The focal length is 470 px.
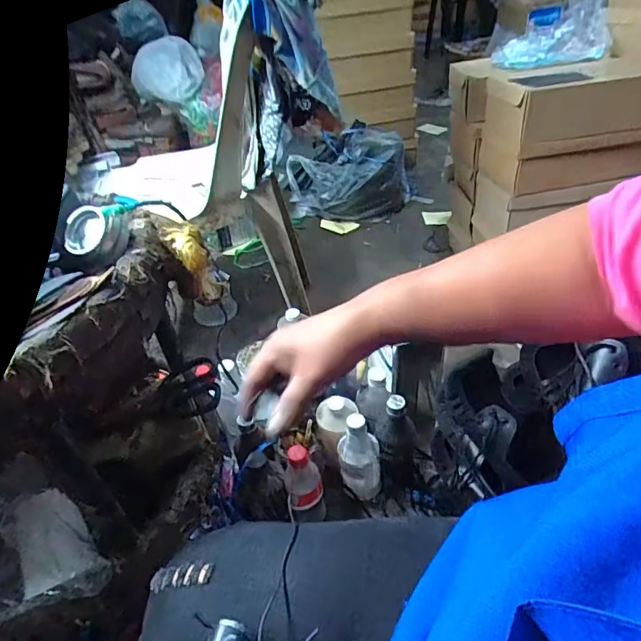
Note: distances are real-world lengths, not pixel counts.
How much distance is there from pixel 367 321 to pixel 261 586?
0.645 ft

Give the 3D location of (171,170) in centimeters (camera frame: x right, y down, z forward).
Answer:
(-33.8, -33.9, 106.0)

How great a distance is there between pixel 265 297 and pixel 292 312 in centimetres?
34.9

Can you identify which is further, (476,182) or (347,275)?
(347,275)

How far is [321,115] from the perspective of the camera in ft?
2.883

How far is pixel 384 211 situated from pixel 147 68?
36.15 inches

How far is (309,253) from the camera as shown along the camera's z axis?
1.480 meters

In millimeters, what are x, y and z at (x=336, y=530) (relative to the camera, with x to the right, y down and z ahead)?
(12, 158, 351)

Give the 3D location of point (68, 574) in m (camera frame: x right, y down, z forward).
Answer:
(-0.229, 0.230, 0.425)

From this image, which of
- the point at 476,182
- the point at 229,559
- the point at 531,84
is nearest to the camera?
the point at 229,559

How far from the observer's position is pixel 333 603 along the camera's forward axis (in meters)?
0.302

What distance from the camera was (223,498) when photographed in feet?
2.470

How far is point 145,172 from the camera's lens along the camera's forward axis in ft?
3.505

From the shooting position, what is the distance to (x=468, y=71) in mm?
1121

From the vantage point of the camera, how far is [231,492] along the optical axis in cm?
74.7

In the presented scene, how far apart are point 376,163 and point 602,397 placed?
1445mm

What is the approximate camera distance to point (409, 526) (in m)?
0.352

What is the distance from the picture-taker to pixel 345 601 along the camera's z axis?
30.3 cm

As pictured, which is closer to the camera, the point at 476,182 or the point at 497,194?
the point at 497,194

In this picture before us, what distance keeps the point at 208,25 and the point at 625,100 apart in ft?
5.132

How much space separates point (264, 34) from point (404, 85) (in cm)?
113.4

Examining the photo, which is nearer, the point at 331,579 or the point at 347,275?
the point at 331,579

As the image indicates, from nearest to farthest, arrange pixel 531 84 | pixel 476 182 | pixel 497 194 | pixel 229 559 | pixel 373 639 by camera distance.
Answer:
pixel 373 639, pixel 229 559, pixel 531 84, pixel 497 194, pixel 476 182
